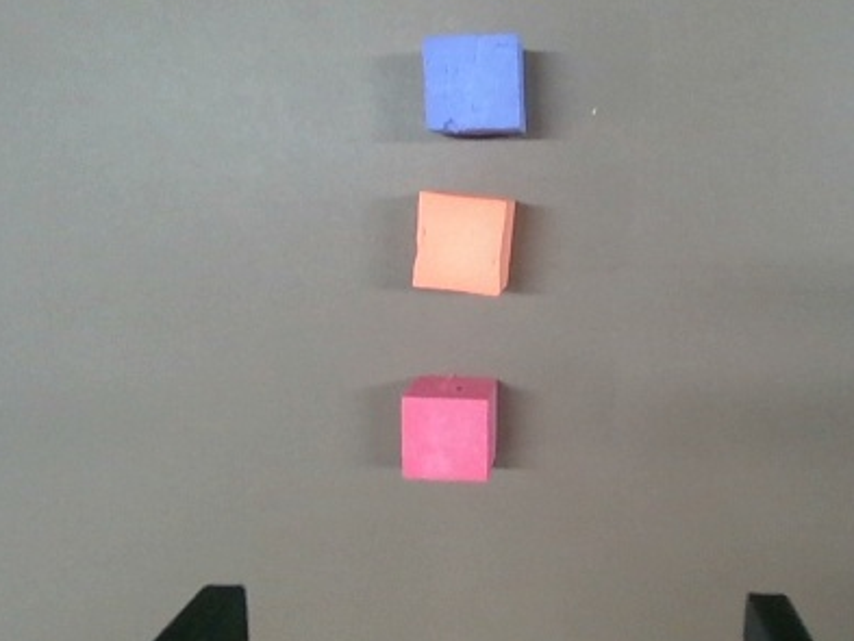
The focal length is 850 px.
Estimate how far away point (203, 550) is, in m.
0.661
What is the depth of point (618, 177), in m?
0.603
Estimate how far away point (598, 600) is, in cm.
65.7
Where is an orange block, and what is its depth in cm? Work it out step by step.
Position in the image: (463, 231)
Edges: (459, 290), (467, 197)
Apparent size = √((467 − 459)² + (290 − 197)²) = 93 px
Physical size ≈ 6.1 cm
Distance from the camera = focal length × physical size / apparent size = 850 × 6.1 / 93 = 55.8 cm
